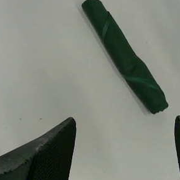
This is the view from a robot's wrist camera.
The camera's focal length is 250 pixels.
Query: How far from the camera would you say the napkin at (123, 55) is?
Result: Its depth is about 46.2 cm.
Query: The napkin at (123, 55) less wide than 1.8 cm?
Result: nope
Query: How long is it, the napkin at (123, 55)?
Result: Approximately 25.6 cm.
